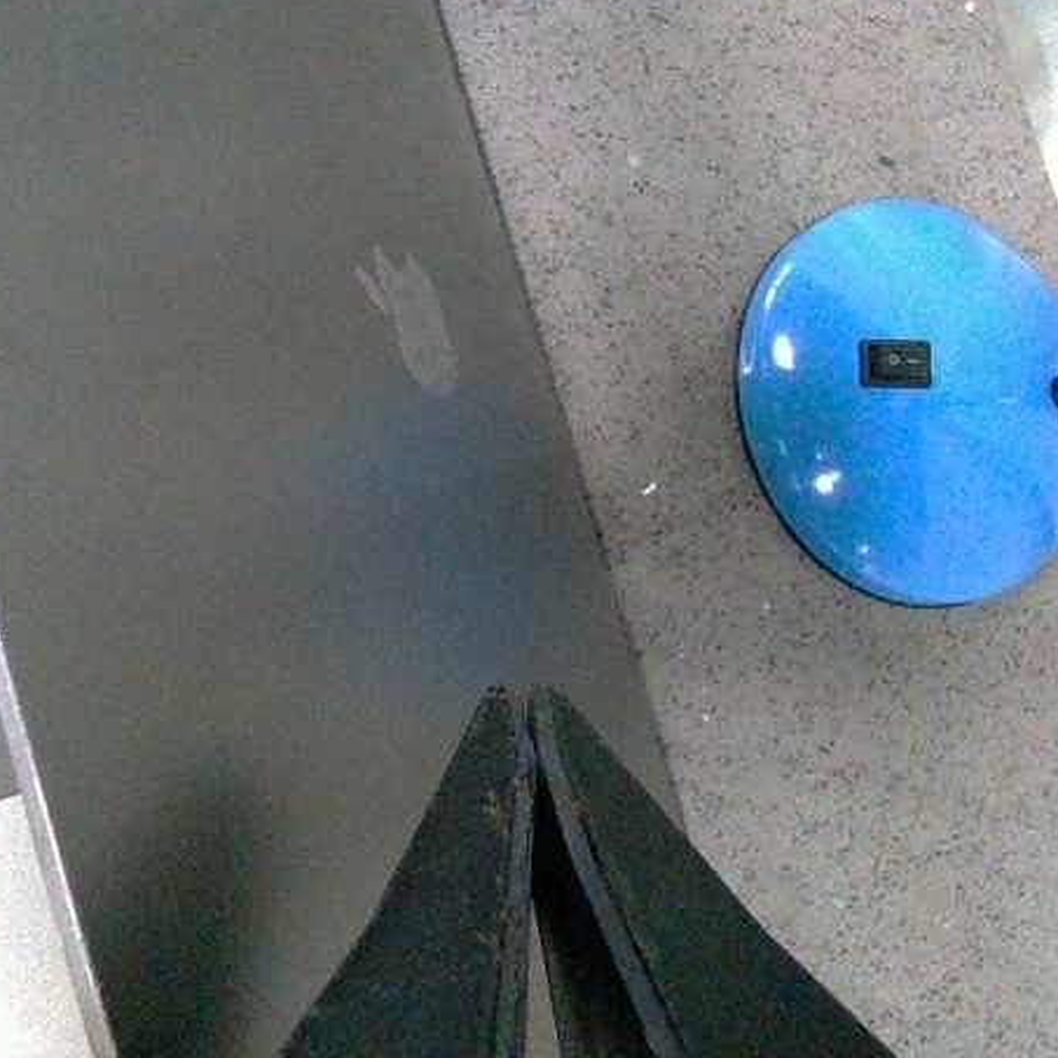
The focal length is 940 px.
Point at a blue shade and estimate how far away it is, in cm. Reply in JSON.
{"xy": [932, 495], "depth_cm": 29.3}
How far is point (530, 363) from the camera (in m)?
0.27
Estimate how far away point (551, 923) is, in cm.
8.3
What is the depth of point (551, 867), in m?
0.08
